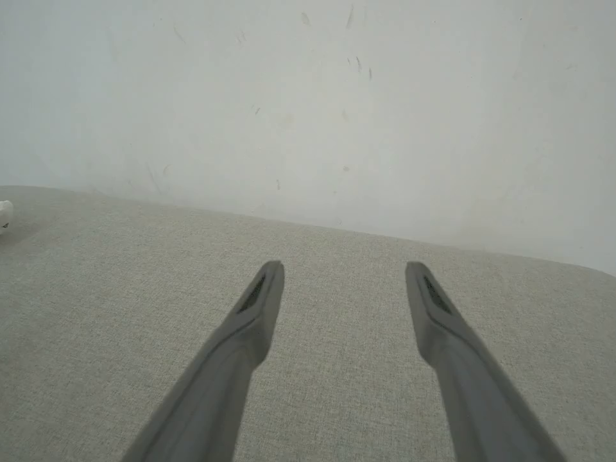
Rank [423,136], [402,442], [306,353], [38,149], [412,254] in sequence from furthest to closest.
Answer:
[38,149]
[423,136]
[412,254]
[306,353]
[402,442]

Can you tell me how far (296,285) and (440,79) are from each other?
0.359 m

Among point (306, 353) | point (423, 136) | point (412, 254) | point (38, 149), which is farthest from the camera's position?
point (38, 149)

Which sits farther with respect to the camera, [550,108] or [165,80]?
[165,80]

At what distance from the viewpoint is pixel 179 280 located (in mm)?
341

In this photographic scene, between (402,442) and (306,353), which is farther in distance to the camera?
(306,353)

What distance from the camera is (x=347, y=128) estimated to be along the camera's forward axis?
0.519 metres

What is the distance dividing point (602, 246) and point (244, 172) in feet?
2.134

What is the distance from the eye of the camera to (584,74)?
388 mm

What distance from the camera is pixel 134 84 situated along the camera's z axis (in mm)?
593

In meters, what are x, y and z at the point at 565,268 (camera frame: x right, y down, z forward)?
(0.341, 0.048, 0.374)

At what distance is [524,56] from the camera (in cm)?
40.3

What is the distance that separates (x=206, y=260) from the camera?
372mm

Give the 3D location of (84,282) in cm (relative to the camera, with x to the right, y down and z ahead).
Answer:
(-22.1, 5.2, 33.6)

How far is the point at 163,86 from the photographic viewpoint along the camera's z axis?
58.0 centimetres

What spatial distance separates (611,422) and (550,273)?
0.215m

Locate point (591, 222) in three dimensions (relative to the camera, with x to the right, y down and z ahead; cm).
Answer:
(47.2, -1.7, 46.7)

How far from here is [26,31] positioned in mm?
604

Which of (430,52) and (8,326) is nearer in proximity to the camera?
(8,326)

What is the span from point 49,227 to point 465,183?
0.600 metres

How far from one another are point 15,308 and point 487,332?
1.431ft

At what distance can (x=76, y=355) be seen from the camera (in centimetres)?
25.9

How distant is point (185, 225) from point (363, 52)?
34.9 cm
